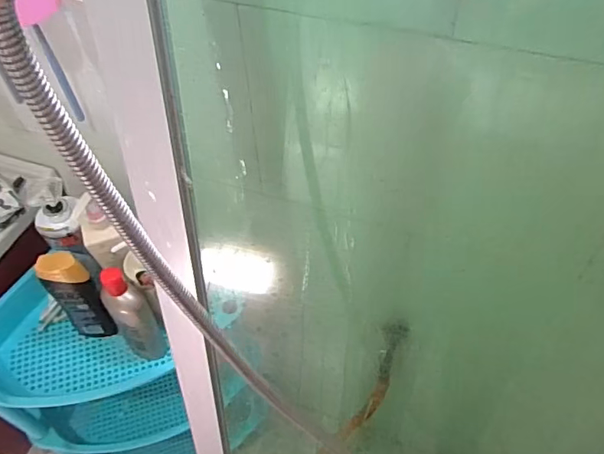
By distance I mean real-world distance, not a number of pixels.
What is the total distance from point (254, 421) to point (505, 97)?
42.90 inches

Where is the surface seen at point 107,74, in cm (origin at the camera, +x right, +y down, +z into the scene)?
(-17.0, -13.4, 44.2)

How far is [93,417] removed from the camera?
1.07 metres

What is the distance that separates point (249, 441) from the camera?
1430 millimetres

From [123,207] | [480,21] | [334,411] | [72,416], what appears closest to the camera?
[123,207]

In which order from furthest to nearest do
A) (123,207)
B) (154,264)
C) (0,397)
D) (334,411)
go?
(334,411) > (0,397) > (154,264) > (123,207)

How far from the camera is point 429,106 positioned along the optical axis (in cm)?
87.5

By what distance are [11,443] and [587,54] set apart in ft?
3.99

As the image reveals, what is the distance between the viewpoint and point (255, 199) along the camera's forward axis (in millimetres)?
806

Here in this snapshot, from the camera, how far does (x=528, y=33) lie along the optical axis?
2.243 feet

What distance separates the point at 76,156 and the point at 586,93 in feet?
2.35

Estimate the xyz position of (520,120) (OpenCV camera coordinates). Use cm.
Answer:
(35.5, -17.4, 82.2)

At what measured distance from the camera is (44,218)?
32.03 inches

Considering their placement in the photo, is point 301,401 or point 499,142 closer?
point 499,142

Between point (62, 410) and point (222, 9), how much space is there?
34.53 inches

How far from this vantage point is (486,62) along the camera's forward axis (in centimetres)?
75.2

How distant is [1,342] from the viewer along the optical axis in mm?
902

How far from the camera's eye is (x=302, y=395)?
1.47 meters

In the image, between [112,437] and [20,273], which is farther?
[112,437]

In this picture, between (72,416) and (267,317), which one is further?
(267,317)

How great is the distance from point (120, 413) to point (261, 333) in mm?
797

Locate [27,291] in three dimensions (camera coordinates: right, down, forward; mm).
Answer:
(-505, 119, 929)

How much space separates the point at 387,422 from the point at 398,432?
38 millimetres
